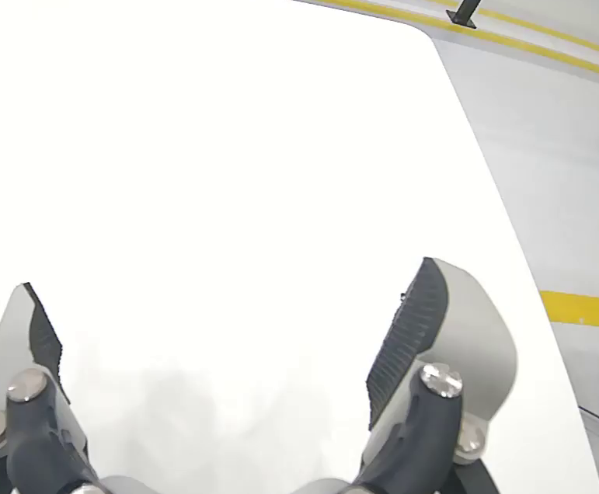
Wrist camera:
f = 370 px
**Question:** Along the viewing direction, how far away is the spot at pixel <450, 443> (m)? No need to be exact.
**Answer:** Its depth is about 0.08 meters.

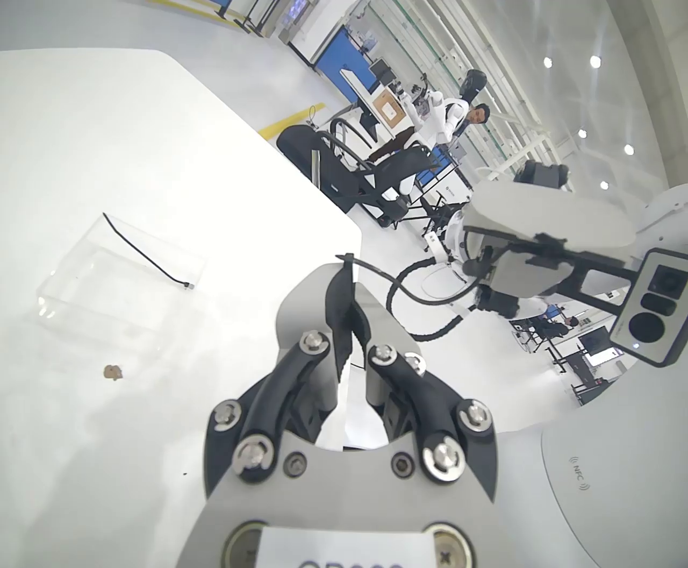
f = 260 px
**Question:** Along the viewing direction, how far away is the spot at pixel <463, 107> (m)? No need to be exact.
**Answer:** Its depth is about 2.03 meters.

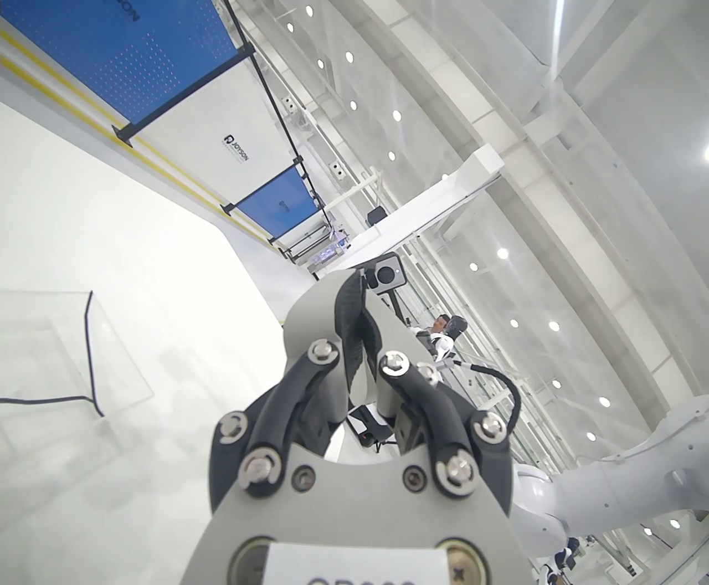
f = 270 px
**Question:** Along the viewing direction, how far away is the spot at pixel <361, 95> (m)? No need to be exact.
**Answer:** Its depth is about 5.12 meters.

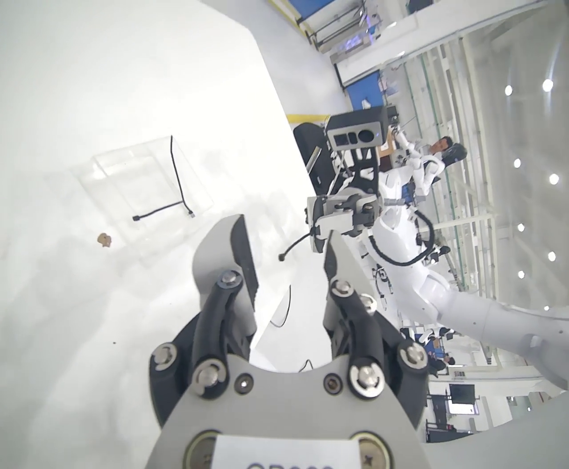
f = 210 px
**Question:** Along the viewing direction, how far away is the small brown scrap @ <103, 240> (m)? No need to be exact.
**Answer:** Its depth is about 0.20 meters.

